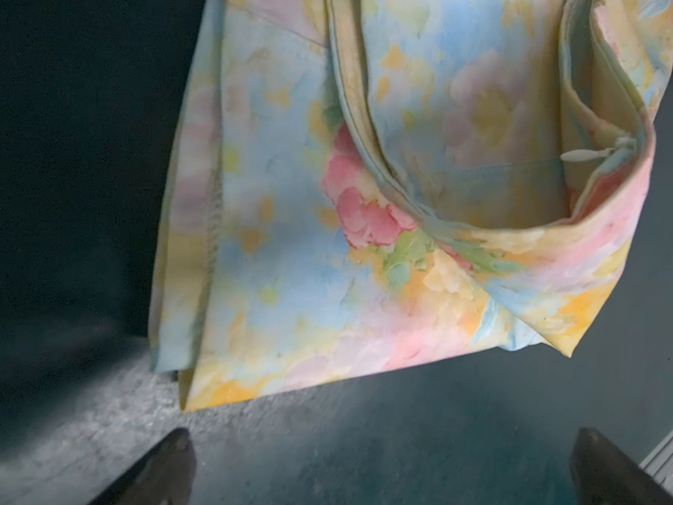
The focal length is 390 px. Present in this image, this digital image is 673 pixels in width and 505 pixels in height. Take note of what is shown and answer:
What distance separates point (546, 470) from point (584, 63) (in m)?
0.269

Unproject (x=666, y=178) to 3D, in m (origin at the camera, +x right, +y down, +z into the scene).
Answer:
(0.290, -0.060, 0.302)

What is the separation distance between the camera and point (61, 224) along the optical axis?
0.107m

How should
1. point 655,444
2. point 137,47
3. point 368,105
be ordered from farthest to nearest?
point 655,444, point 368,105, point 137,47

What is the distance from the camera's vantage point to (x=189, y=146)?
0.112 m

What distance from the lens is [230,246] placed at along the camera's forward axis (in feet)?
0.386

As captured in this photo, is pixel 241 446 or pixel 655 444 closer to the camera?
pixel 241 446

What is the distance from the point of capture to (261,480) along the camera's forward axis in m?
0.153

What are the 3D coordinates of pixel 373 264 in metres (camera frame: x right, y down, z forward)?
(0.014, 0.004, 0.138)

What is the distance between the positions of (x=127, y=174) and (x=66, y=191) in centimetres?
1.4

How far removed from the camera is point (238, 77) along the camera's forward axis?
11.2 cm

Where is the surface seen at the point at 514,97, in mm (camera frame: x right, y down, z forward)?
(78, -64, 158)

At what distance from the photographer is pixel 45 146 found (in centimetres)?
10.2

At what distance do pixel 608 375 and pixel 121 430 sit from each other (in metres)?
0.356

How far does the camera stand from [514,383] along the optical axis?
0.767 ft

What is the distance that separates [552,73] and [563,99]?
13 mm

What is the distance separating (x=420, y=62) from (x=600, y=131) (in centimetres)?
8.2

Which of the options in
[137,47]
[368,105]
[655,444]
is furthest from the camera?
[655,444]

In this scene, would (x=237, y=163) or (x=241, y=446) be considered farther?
(x=241, y=446)

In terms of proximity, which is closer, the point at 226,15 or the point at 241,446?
the point at 226,15

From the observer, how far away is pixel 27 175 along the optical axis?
0.102m

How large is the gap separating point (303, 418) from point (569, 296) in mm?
114

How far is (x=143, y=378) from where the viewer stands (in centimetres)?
12.5
